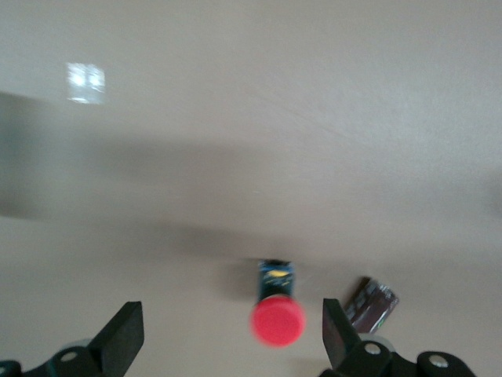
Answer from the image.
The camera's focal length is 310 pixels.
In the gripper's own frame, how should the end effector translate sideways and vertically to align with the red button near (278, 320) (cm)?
Shift 3 centimeters right and 3 centimeters down.
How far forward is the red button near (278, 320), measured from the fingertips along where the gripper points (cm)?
5 centimeters.
